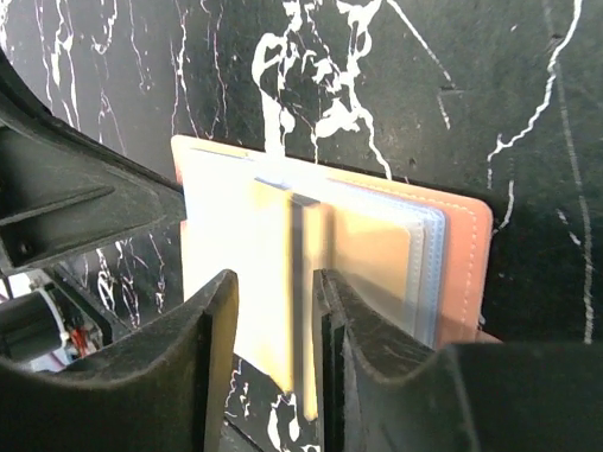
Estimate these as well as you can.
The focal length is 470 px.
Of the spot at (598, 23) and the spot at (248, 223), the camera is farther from the spot at (248, 223).
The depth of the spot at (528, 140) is twelve centimetres.
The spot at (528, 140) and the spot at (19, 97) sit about twenty-one centimetres from each other.
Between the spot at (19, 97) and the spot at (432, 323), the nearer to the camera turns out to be the spot at (432, 323).
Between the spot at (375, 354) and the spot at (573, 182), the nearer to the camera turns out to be the spot at (375, 354).
